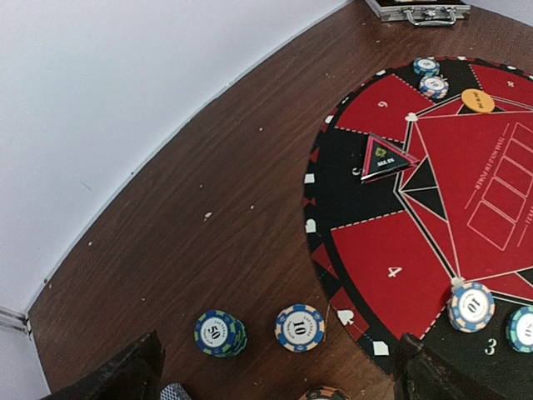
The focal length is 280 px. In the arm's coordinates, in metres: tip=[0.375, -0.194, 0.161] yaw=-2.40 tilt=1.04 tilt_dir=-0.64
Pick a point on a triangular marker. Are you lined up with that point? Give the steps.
Triangular marker: pixel (386, 160)
Where the gripper would land if lowered vertically: (328, 363)
Offset right in the picture ≈ 0.081 m
Offset up in the picture ≈ 0.194 m
Picture right, in the arm's axes = (cos(yaw), sin(yaw)) = (cos(-2.40), sin(-2.40)) = (-0.737, -0.675)
Picture up, in the arm's axes = (-sin(yaw), cos(yaw)) = (0.675, -0.737)
Move = offset right * picture right + offset up * picture up = 0.081 * (-0.737, -0.675) + 0.194 * (0.675, -0.737) = (0.071, -0.198) m
Target = tip + move = (0.375, -0.194) + (0.071, -0.198) = (0.446, -0.392) m
Length of the move = sqrt(0.071^2 + (-0.198)^2) = 0.210 m
Lined up (within 0.02 m)? 0.210 >= 0.02, so no
